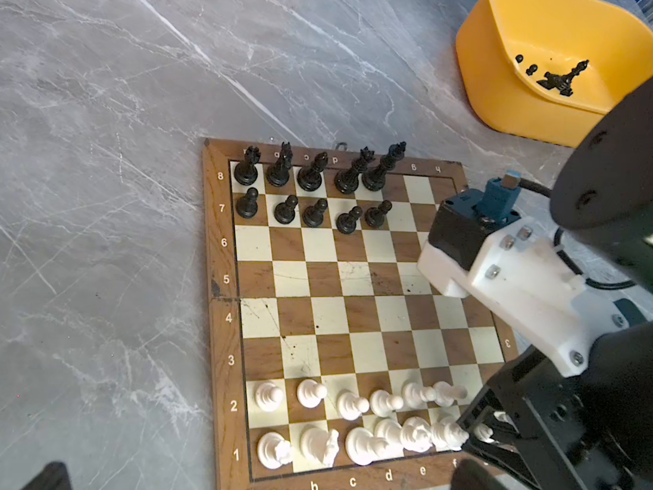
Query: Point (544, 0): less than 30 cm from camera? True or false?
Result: False.
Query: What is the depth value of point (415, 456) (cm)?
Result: 27.2 cm.
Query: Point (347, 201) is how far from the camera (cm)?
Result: 33.1 cm.
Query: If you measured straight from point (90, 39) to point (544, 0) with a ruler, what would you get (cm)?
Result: 48.7 cm.
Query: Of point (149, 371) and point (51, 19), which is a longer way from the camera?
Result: Point (51, 19).
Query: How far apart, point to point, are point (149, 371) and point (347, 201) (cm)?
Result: 19.1 cm.
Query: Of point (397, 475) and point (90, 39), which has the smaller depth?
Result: Point (397, 475).
